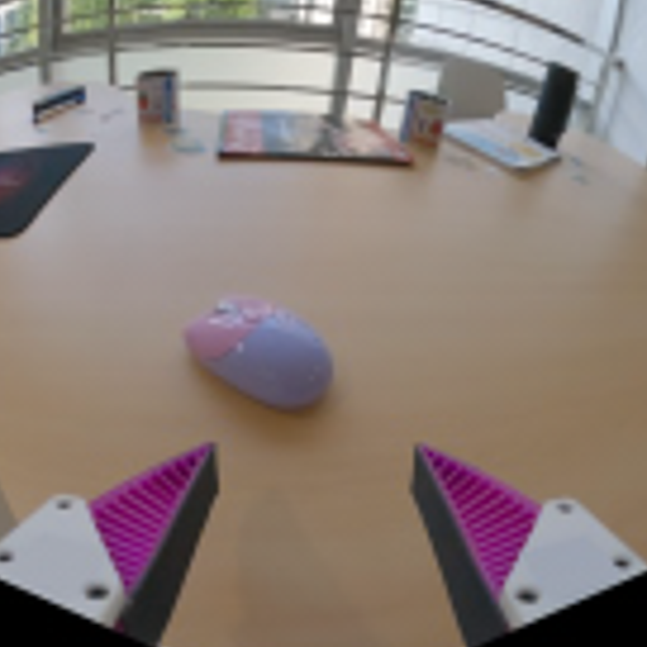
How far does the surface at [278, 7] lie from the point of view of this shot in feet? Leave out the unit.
4.8

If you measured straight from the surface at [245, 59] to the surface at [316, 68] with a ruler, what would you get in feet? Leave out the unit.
1.1

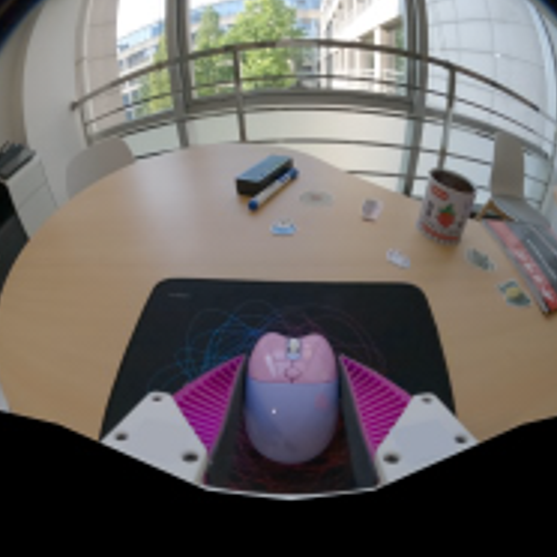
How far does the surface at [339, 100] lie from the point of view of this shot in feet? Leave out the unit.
4.2

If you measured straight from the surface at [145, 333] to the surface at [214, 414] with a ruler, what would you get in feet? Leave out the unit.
0.6

